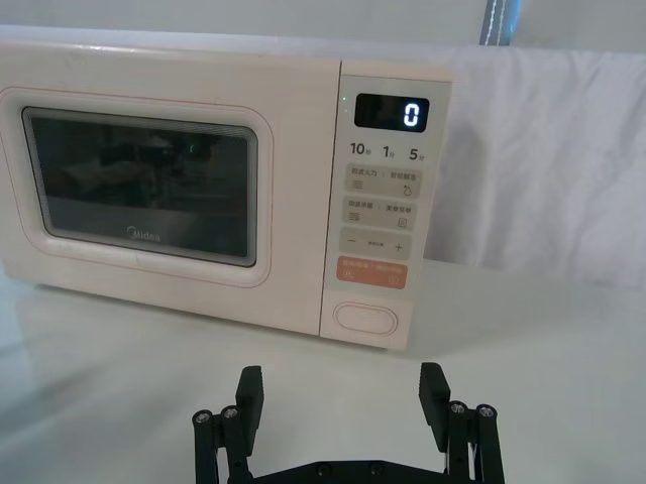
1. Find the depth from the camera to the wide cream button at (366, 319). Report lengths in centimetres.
35.7 centimetres
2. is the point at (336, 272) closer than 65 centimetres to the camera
yes
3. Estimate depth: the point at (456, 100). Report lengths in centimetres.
58.5 centimetres
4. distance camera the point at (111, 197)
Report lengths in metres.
0.370 metres
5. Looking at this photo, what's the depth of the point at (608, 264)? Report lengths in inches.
24.0 inches
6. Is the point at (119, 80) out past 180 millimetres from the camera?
yes
